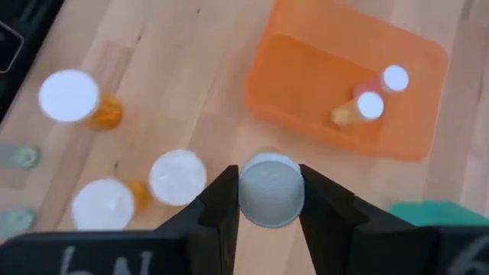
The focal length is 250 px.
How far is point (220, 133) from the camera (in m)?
0.276
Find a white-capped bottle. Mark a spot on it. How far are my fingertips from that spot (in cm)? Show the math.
Where the fingertips would meet: pixel (267, 180), depth ≈ 10.9 cm
White-capped bottle: pixel (271, 192), depth ≈ 8.9 cm
Forward = object depth − fingertip depth = 8.9 − 10.9 = -2.0 cm
Right of the fingertips ≈ -0.1 cm
Down from the fingertips ≈ 0.1 cm
Straight-line distance = √(forward² + right² + down²) = √((-2.0)² + (-0.1)² + 0.1²) = 2.0 cm
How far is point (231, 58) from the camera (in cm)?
28.9
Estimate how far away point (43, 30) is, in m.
0.264
